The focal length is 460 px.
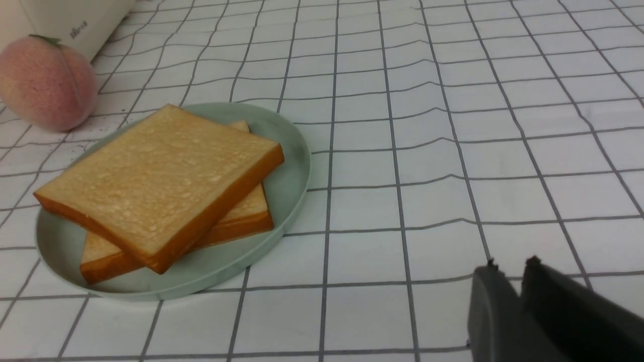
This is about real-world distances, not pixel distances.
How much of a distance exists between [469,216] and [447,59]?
20.0 cm

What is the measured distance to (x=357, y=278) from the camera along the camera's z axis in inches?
10.37

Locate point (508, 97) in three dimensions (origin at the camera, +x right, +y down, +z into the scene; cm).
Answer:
(14.4, -7.5, 37.3)

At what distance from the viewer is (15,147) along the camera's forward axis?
0.411 metres

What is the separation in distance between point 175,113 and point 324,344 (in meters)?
0.211

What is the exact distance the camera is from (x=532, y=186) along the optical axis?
0.980ft

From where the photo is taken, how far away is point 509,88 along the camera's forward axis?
0.382 m

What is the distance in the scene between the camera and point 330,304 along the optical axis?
253 mm

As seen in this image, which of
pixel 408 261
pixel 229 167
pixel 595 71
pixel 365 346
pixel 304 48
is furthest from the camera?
pixel 304 48

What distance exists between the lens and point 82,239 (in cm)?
30.5

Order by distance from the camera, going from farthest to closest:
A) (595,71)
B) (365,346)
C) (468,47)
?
(468,47) > (595,71) > (365,346)

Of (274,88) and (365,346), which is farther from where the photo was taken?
(274,88)

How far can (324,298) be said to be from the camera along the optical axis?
0.257 metres

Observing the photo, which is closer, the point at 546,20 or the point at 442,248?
the point at 442,248

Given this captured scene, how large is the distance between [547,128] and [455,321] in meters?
0.179

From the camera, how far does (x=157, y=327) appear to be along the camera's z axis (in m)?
0.257

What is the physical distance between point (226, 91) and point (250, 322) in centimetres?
25.3

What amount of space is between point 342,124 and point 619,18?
30.0 centimetres

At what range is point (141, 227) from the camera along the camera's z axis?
262 mm

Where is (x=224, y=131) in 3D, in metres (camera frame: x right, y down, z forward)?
(-0.076, -0.041, 0.325)

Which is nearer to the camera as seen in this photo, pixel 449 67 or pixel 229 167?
pixel 229 167

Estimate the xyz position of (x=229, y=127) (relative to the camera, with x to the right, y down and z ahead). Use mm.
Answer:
(-74, -44, 328)
